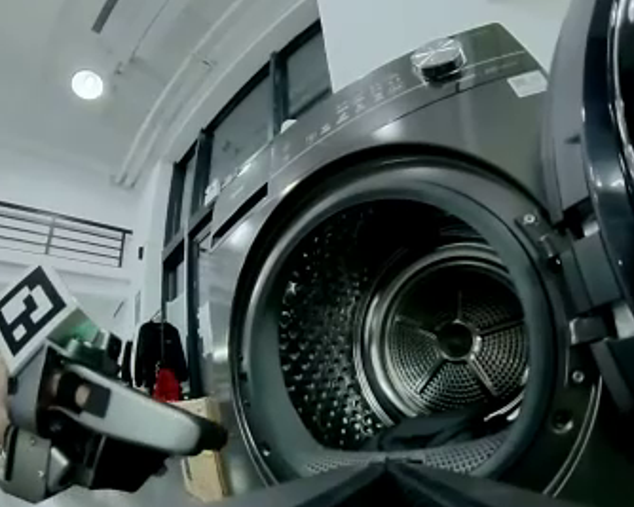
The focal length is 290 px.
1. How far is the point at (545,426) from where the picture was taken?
15.3 centimetres
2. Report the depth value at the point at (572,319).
16.0 centimetres
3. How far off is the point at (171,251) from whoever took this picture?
405.6 centimetres
